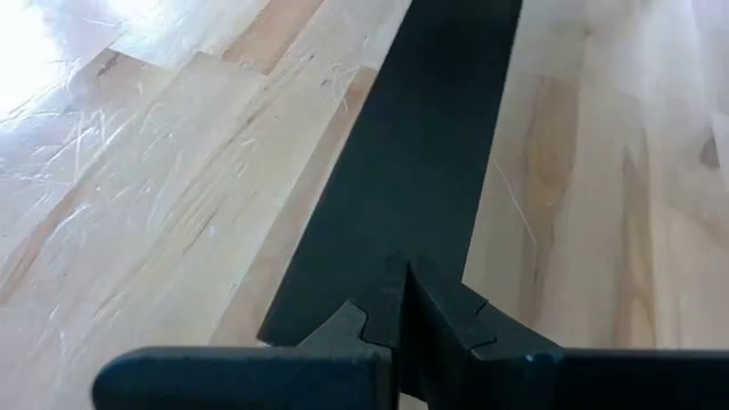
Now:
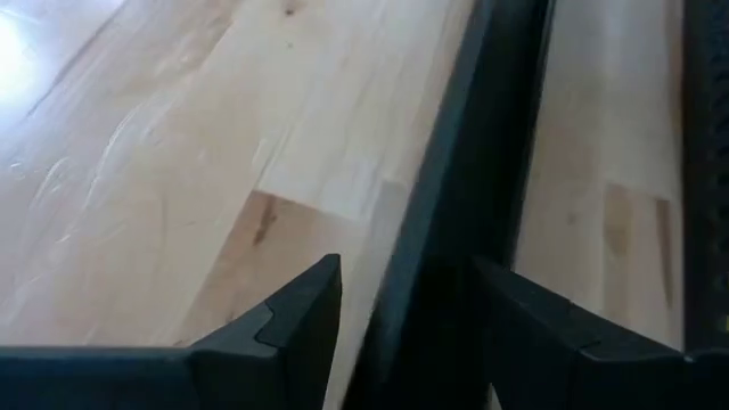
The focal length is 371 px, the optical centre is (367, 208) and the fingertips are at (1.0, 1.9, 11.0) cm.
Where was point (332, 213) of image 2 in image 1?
[155, 65]
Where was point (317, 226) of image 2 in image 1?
[142, 69]
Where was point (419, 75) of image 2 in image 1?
out of view
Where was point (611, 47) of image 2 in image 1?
out of view
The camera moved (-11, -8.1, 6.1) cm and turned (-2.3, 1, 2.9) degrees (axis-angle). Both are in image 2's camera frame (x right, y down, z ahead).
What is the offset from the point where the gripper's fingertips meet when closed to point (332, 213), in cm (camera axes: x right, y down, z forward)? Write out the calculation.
Match in image 1: (155, 65)
Lens distortion: small
Corrected for the turn = (155, 65) rotated by (2.3, -1, -2.9) degrees = (135, 57)
Parallax in x = 135 - 332 = -197 px
Pixels from centre = 135 - 367 = -232 px
Depth = (focal length * move right - pixels from centre * move ahead) / parallax = (371 * (-11) - (-232) * 6.1) / (-197) = (-4081 - (-1415.2)) / (-197) = -2665.8 / (-197) = 13.5 cm
Right of the camera = (x - centre x) * depth / focal length = (332 - 367) * 13.5 / 371 = -1.3 cm
Down from the camera = (y - centre y) * depth / focal length = (213 - 208) * 13.5 / 371 = 0.2 cm
Offset = (right, down, depth) - fingertips = (-1.3, 0.2, 13.5) - (1.0, 1.9, 11.0) = (-2.3, -1.7, 2.5) cm
Would the fingertips close on that exact spot? no
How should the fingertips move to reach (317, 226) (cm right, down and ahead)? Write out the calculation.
Match in image 1: (142, 69)
Lens distortion: small
Corrected for the turn = (142, 69) rotated by (2.3, -1, -2.9) degrees = (122, 62)
Parallax in x = 122 - 317 = -195 px
Pixels from centre = 122 - 367 = -245 px
Depth = (focal length * move right - pixels from centre * move ahead) / parallax = (371 * (-11) - (-245) * 6.1) / (-195) = (-4081 - (-1494.5)) / (-195) = -2586.5 / (-195) = 13.3 cm
Right of the camera = (x - centre x) * depth / focal length = (317 - 367) * 13.3 / 371 = -1.8 cm
Down from the camera = (y - centre y) * depth / focal length = (226 - 208) * 13.3 / 371 = 0.6 cm
Offset = (right, down, depth) - fingertips = (-1.8, 0.6, 13.3) - (1.0, 1.9, 11.0) = (-2.8, -1.3, 2.3) cm
Would the fingertips close on that exact spot? no
